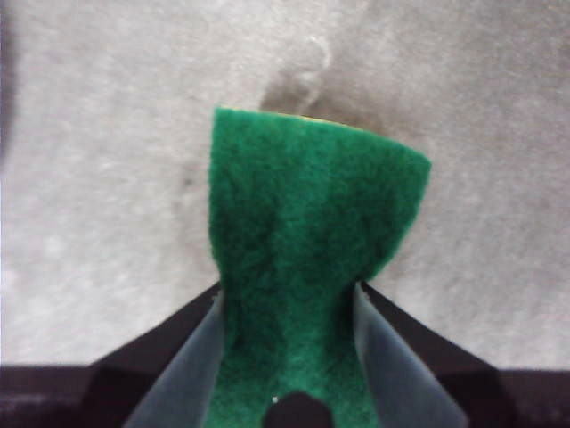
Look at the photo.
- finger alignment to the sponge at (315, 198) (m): right by 0.007, up by 0.034
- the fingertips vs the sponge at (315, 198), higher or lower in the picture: lower
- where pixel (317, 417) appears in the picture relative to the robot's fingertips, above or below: below
